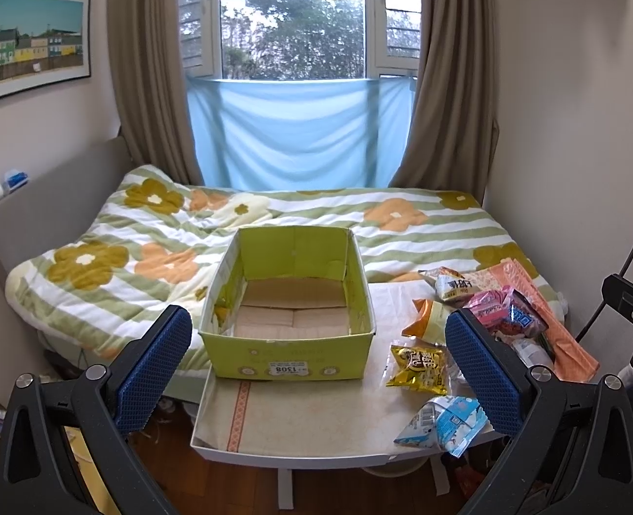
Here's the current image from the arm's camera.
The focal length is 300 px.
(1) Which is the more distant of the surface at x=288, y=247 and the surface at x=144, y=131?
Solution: surface at x=144, y=131
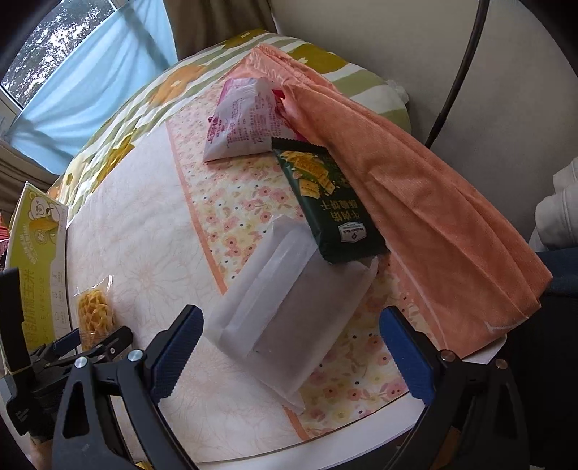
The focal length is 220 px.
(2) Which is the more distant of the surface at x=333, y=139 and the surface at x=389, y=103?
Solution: surface at x=389, y=103
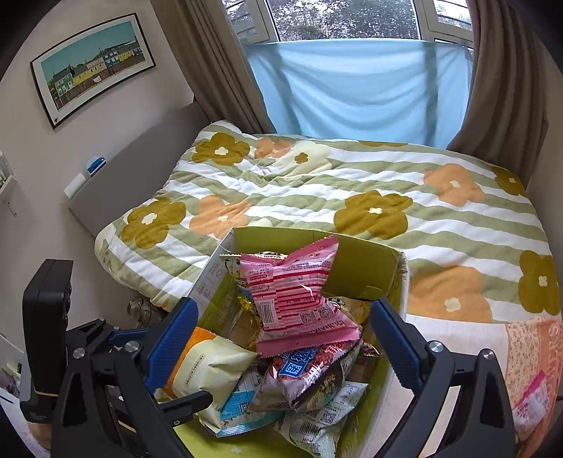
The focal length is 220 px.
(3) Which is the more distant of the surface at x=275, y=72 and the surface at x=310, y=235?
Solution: surface at x=275, y=72
